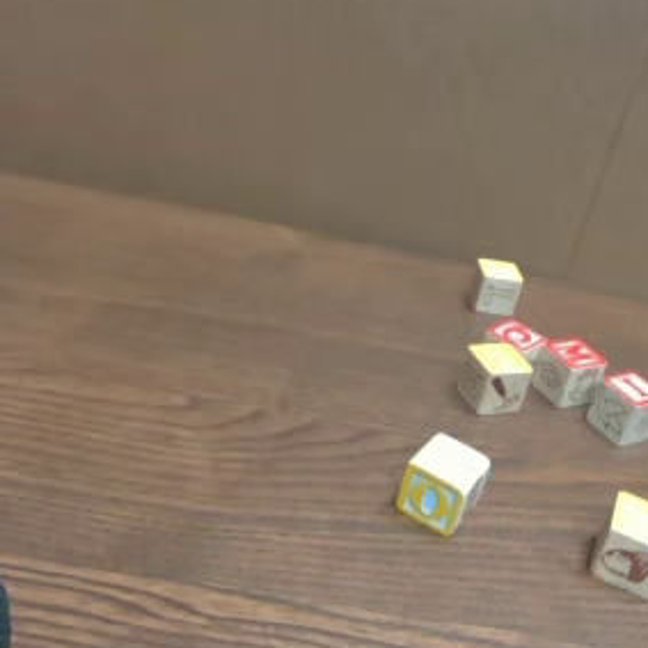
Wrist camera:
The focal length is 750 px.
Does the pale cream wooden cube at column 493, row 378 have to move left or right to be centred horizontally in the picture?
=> left
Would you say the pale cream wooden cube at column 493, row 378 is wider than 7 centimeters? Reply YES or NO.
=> NO
